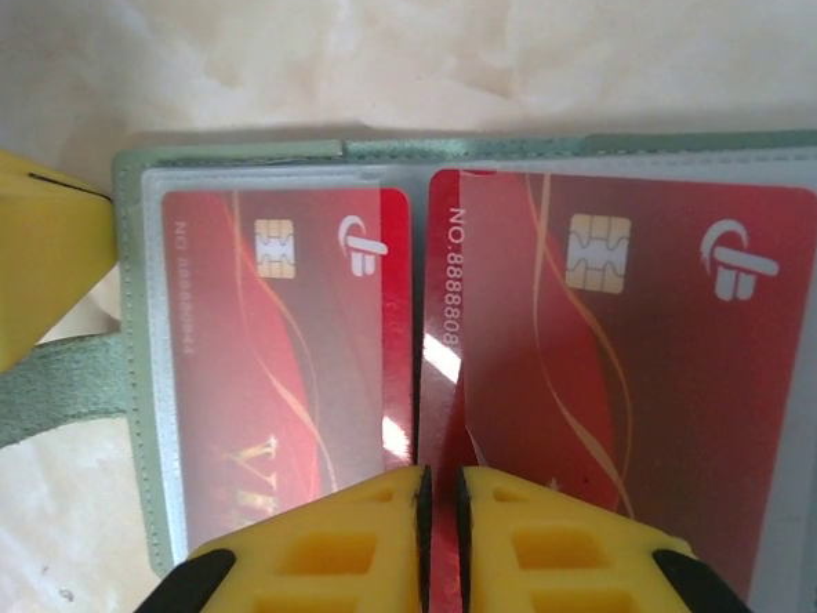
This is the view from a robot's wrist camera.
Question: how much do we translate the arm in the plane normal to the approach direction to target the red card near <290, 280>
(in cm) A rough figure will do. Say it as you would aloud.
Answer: Left: three centimetres / up: three centimetres.

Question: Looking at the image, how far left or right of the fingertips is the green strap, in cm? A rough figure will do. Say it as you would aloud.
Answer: Left: nine centimetres.

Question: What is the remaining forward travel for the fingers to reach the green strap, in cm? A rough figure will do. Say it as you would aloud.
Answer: Four centimetres.

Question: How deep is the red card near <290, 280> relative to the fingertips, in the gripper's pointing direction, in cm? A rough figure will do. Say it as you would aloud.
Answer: Two centimetres.

